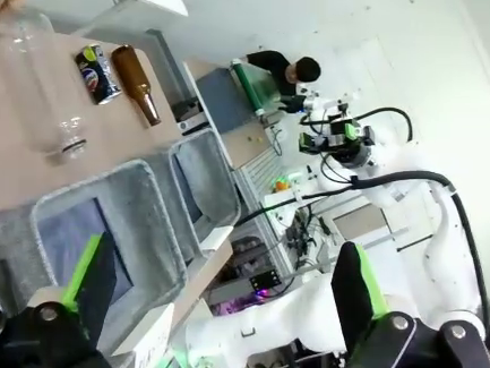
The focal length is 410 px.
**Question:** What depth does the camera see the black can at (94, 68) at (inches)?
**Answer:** 30.1 inches.

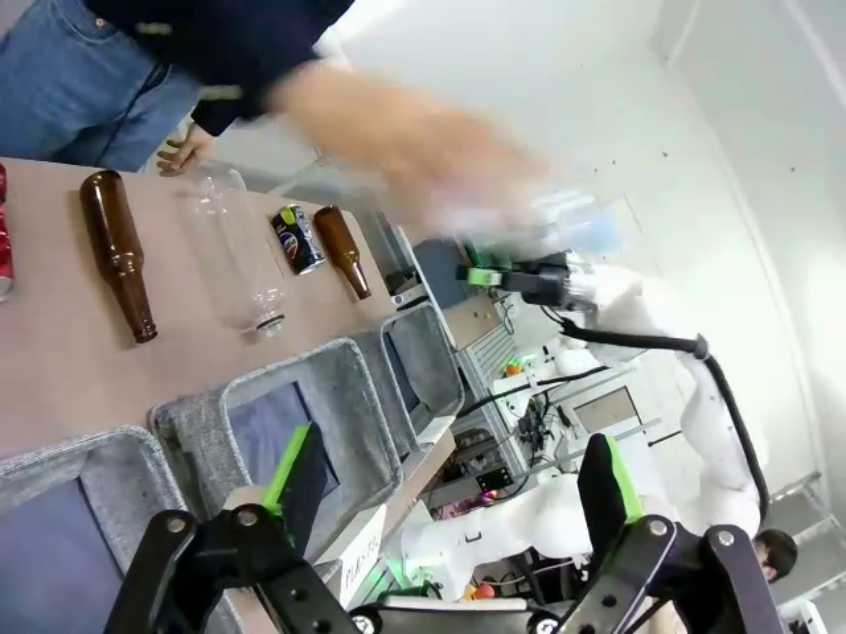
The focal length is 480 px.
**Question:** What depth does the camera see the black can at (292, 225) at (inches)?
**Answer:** 30.3 inches.

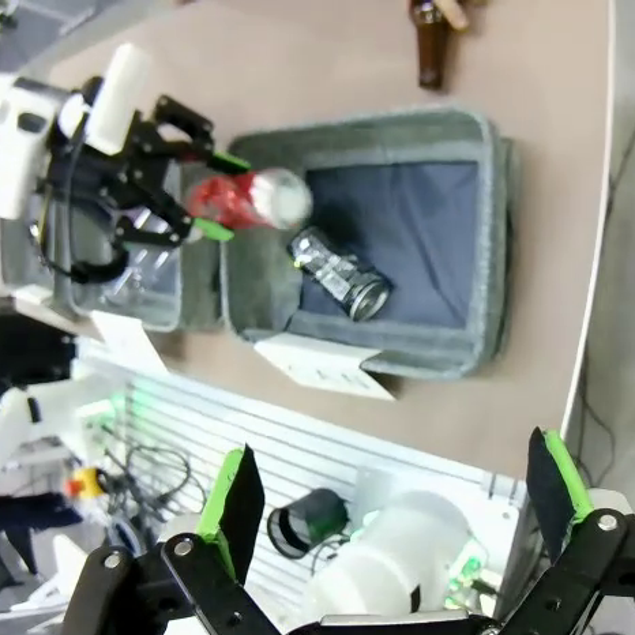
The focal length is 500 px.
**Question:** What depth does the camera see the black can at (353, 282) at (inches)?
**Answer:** 20.0 inches.

